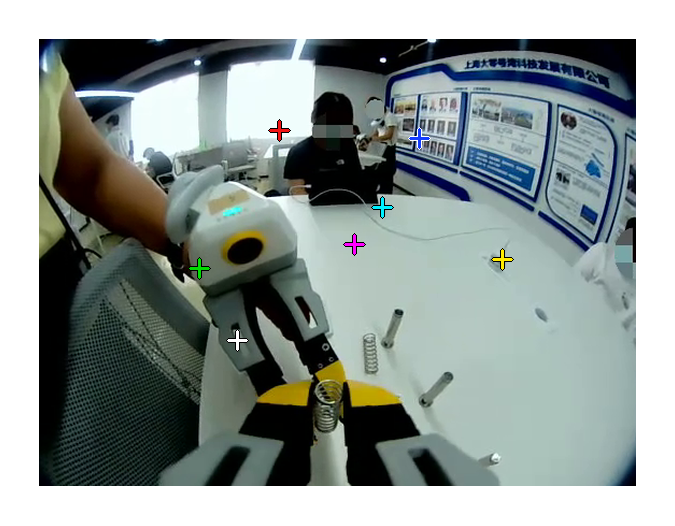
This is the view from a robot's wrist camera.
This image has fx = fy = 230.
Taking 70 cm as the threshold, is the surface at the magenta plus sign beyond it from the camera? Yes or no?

No

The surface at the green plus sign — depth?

12 cm

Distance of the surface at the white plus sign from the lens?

15 cm

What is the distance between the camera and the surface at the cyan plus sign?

72 cm

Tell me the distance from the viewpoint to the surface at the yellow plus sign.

43 cm

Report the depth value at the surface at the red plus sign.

386 cm

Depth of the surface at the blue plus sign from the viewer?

322 cm

